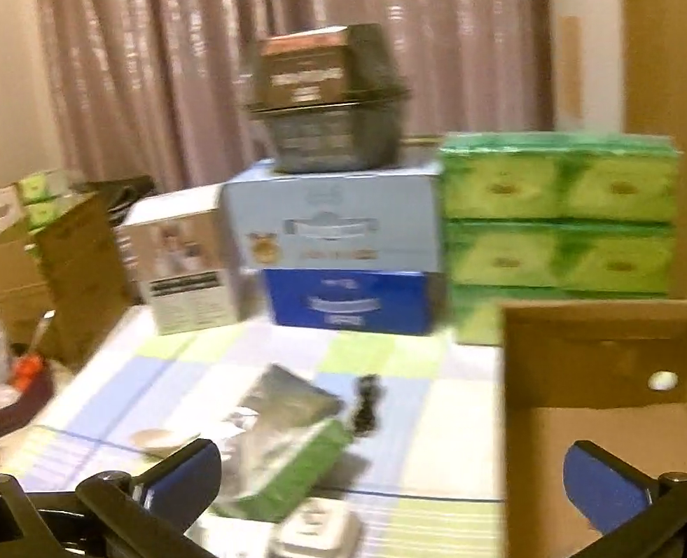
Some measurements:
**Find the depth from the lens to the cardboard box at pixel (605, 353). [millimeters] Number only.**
466

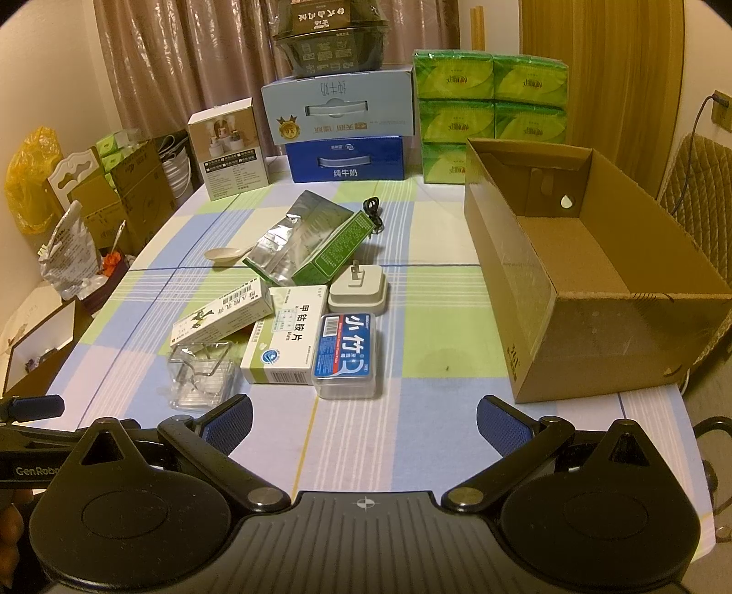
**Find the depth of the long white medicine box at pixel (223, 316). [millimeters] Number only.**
340

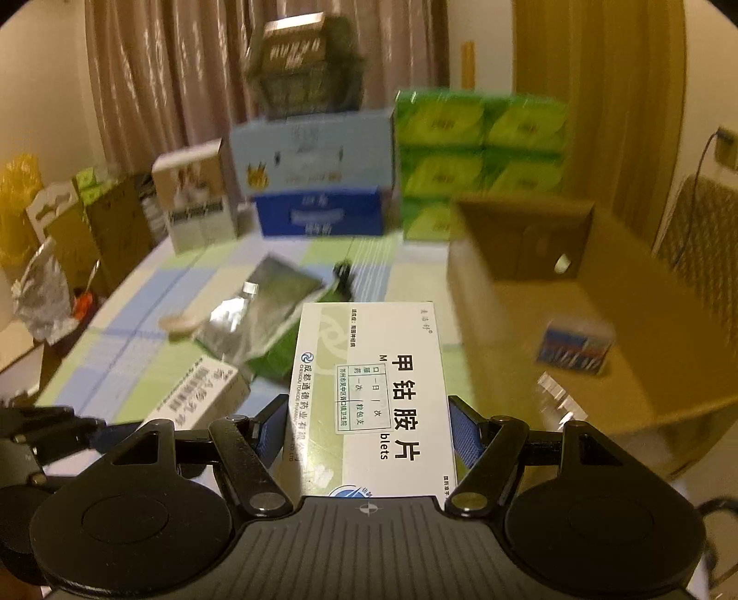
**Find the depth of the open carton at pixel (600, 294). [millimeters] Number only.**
396

